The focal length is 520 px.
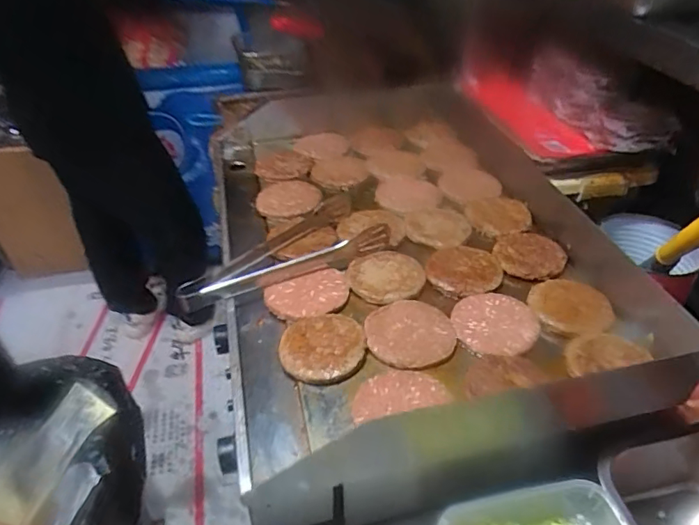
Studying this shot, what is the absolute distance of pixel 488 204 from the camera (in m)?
0.79

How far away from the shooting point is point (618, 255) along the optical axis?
2.079 ft

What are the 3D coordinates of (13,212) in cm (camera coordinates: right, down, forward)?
(-108.7, -15.8, 176.3)

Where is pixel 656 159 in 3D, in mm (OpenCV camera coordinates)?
(462, -155, 763)

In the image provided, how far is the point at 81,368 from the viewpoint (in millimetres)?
1007

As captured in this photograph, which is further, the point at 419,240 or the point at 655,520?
the point at 419,240

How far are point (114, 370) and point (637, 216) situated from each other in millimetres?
993

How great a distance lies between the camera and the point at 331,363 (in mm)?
564

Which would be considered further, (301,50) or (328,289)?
(301,50)

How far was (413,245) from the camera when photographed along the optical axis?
28.94 inches

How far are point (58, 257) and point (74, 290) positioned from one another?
0.12 meters

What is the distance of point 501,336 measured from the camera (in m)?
0.58

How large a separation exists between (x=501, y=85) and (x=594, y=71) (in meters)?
0.30

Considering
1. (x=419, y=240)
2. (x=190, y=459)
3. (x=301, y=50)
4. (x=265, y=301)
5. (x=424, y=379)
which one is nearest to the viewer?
(x=424, y=379)

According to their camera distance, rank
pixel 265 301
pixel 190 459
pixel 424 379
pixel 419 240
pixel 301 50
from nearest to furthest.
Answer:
pixel 424 379, pixel 265 301, pixel 419 240, pixel 301 50, pixel 190 459

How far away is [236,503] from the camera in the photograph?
1327 mm

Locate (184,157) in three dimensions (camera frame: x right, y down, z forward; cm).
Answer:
(-50.1, -31.9, 164.2)

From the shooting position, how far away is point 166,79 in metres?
1.46

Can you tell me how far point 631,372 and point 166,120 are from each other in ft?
4.74

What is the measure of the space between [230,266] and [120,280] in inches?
41.75

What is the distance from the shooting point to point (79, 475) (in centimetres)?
84.0

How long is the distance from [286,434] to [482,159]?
0.59m

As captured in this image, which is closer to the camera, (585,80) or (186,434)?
(585,80)
